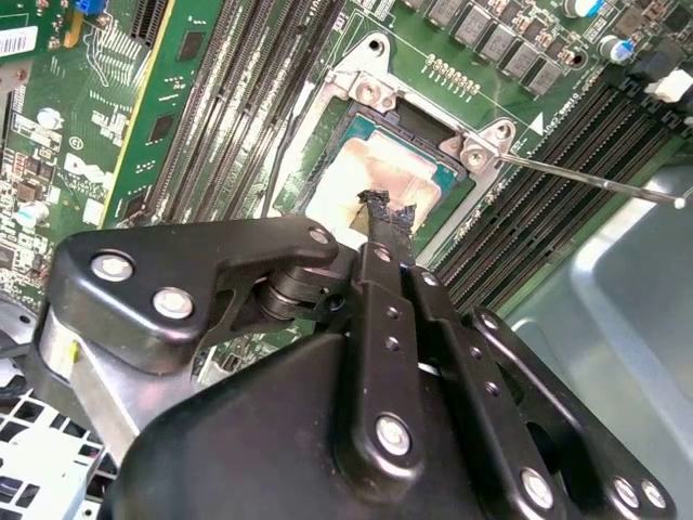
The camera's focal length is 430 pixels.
farther from camera: the cpu located at (363,174) or the thin locking lever located at (585,179)?
The cpu
Which one is deeper in the image, point (457,127) or point (533,234)?
Point (533,234)
Say the depth of point (502,198). A rough figure will do.
About 17 centimetres
how far away is point (367,369) from the camera in this shot
A rough figure will do.
About 7 centimetres
Relative to point (95,108), how far back does point (37,259) sit? A rough figure will do.
About 4 centimetres
